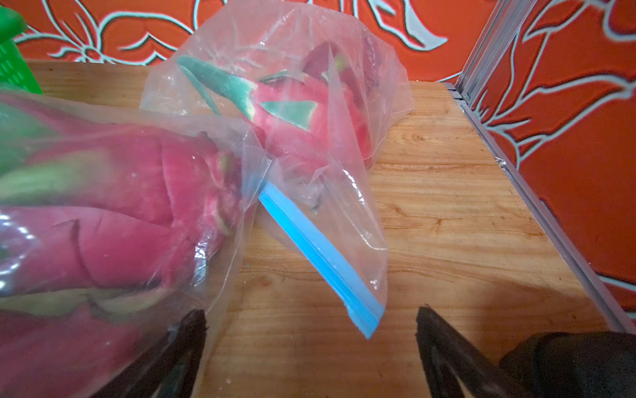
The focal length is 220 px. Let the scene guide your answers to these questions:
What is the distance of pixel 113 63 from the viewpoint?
0.410 metres

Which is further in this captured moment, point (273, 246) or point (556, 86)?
point (556, 86)

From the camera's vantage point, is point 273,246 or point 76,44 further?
point 76,44

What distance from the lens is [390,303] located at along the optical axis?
16.9 centimetres

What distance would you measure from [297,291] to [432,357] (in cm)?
10.3

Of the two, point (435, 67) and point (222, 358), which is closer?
point (222, 358)

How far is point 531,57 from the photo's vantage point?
1.037 feet

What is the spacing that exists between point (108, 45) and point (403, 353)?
1.954 ft

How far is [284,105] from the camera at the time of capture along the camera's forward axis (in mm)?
170

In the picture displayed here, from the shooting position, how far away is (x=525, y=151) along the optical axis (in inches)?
12.40

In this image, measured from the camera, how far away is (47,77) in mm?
349

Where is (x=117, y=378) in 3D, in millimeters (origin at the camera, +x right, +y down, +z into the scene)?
(-54, 48, 62)

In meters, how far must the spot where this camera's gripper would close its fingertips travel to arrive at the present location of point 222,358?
0.091

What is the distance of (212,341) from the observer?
0.150 meters

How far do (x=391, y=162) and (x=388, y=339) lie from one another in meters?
0.174

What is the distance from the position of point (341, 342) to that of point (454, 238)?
5.35 inches

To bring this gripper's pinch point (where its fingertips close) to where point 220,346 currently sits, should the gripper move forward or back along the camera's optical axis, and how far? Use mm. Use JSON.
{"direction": "forward", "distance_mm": 53}

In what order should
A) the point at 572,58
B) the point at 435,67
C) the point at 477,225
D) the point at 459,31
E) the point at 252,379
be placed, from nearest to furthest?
the point at 252,379 → the point at 477,225 → the point at 572,58 → the point at 459,31 → the point at 435,67

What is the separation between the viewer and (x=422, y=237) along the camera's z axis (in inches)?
8.05

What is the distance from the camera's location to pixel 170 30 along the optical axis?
0.377m

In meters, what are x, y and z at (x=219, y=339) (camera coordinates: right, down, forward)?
(-0.062, 0.092, 0.151)

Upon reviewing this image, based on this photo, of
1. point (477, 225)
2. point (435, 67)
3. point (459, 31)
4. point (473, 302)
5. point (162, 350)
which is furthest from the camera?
point (435, 67)

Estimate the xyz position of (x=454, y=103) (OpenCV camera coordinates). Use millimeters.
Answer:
(230, -135, 356)

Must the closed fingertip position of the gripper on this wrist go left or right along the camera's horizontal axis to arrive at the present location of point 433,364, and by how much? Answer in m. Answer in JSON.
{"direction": "right", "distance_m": 0.047}

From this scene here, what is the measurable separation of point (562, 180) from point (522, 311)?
0.197 metres

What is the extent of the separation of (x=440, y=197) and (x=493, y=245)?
59mm

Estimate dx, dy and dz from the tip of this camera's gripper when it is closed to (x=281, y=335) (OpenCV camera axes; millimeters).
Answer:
(-22, 41, 59)
